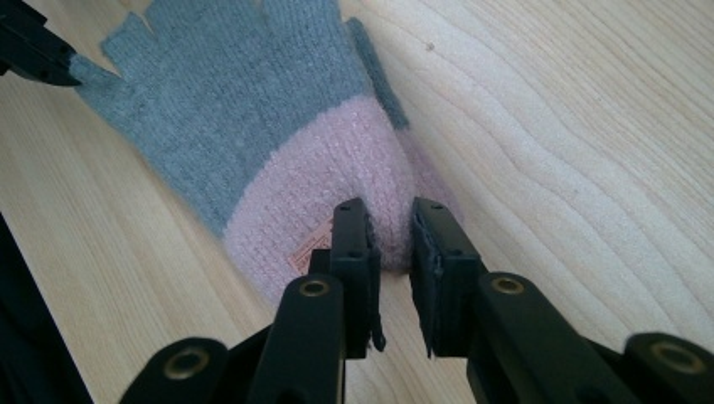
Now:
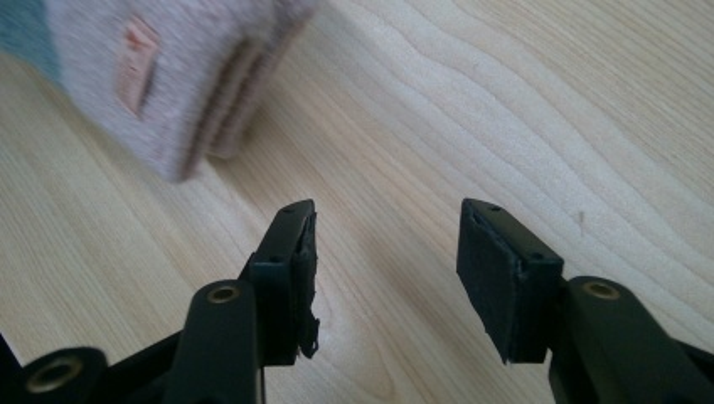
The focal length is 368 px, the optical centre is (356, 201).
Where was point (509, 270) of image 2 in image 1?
on the gripper
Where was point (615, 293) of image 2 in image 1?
on the gripper
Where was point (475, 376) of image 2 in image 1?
out of view
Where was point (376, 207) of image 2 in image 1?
hidden
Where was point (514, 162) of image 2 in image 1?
[605, 299]
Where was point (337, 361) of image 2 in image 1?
out of view
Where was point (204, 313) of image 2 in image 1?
on the gripper
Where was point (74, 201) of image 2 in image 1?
[160, 269]
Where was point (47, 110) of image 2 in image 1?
[139, 174]
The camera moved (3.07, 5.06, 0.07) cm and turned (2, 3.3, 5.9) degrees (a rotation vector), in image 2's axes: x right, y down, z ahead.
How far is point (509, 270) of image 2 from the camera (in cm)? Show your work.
Same point in image 1: it moves with the camera, so can't triangulate
Estimated depth ≈ 7.2 cm
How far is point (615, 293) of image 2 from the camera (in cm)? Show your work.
Same point in image 1: it moves with the camera, so can't triangulate
Estimated depth ≈ 6.6 cm
